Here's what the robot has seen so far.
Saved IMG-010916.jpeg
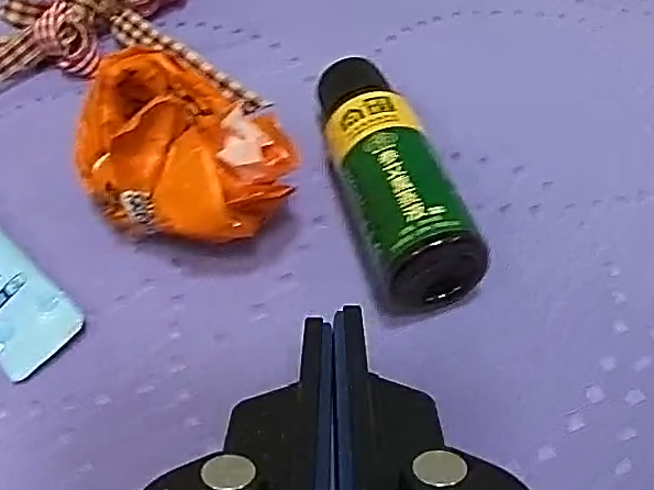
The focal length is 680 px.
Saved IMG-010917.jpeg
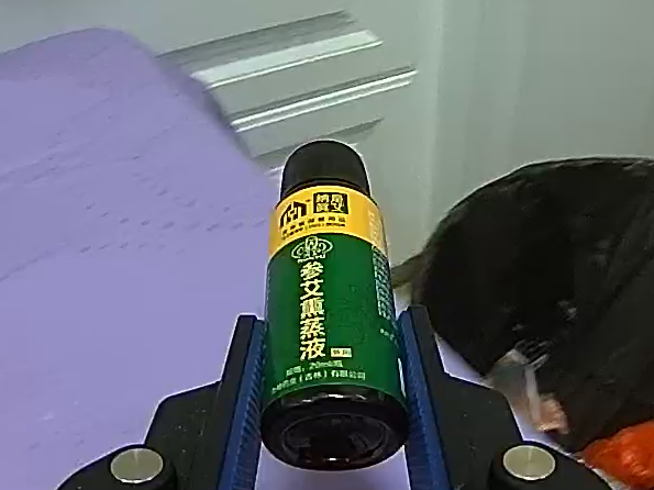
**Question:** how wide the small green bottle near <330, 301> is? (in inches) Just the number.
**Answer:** 0.9

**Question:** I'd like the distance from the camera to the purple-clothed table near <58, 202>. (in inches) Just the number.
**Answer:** 10.9

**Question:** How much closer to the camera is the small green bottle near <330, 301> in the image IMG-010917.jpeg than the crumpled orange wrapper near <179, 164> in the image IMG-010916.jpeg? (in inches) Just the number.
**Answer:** 1.5

